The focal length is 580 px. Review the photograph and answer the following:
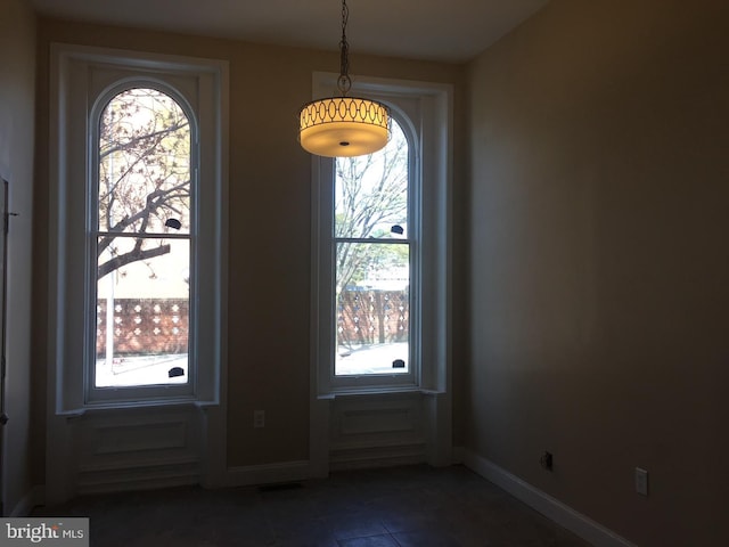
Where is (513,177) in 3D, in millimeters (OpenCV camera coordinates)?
(931, -603, 3652)

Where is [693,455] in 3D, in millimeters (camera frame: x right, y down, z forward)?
(1342, 742, 2381)

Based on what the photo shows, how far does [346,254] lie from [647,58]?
2238 mm

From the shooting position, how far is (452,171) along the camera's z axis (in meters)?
4.19

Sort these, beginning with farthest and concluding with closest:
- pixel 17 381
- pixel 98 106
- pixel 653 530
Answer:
1. pixel 98 106
2. pixel 17 381
3. pixel 653 530

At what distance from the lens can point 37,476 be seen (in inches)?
135

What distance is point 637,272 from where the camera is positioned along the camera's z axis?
2.67m

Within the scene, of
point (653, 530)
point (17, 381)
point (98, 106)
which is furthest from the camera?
point (98, 106)

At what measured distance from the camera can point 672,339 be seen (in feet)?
8.11

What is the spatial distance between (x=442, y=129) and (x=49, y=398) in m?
3.11

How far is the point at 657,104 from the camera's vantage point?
2570mm

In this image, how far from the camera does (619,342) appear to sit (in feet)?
9.07

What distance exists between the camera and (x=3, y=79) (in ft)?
9.23

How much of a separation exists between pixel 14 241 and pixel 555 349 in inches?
115

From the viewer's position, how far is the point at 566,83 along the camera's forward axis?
3168 millimetres

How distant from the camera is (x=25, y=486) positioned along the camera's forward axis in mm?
3273

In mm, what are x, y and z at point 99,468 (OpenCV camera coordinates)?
(-1642, 1211, 3615)

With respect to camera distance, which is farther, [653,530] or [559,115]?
[559,115]

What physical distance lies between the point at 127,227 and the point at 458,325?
2348 mm

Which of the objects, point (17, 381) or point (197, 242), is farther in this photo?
point (197, 242)

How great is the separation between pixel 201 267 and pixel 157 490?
143 cm

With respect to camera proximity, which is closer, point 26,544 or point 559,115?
point 26,544

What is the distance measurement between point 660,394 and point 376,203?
231cm
